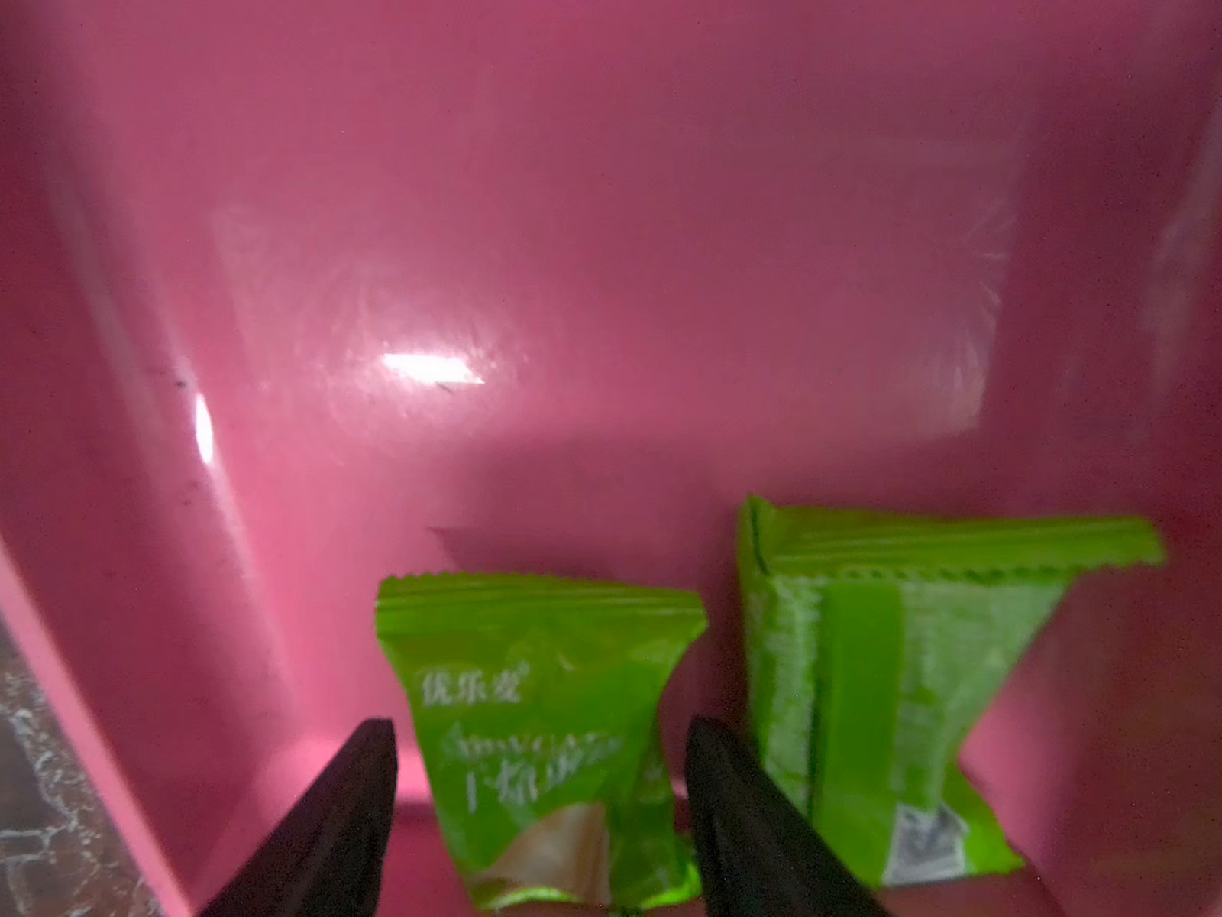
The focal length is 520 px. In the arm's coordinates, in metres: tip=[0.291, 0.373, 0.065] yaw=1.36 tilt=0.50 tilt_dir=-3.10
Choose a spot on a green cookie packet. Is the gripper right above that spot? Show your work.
Green cookie packet: pixel (531, 714)
Going straight down, the gripper lands at: (541, 745)
Gap right in the picture ~ 0.000 m
Gap up in the picture ~ 0.012 m
Picture right, in the arm's axes = (cos(yaw), sin(yaw)) = (cos(1.36), sin(1.36)) = (0.209, 0.978)
Picture up, in the arm's axes = (-sin(yaw), cos(yaw)) = (-0.978, 0.209)
Move = gap right * picture right + gap up * picture up = 0.000 * (0.209, 0.978) + 0.012 * (-0.978, 0.209) = (-0.012, 0.003) m
Target = tip + move = (0.291, 0.373) + (-0.012, 0.003) = (0.279, 0.376) m
Length of the move = sqrt((-0.012)**2 + 0.003**2) = 0.012 m
Lined up (within 0.02 m)? 0.012 < 0.02, so yes
